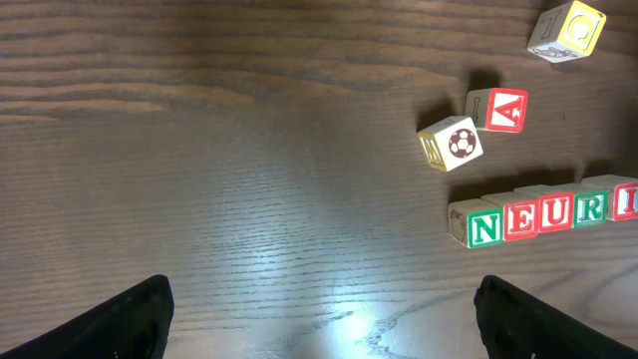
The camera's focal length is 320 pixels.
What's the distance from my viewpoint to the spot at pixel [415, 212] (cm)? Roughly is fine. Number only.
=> 27
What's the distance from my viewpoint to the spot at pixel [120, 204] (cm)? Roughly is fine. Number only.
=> 24
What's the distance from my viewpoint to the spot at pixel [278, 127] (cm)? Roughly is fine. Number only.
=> 24
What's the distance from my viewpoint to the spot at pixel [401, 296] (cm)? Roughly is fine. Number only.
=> 28
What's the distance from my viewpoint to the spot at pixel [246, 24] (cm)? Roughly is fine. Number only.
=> 23
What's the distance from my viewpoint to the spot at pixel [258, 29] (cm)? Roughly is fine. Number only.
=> 23
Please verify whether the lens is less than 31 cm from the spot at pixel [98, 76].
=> yep
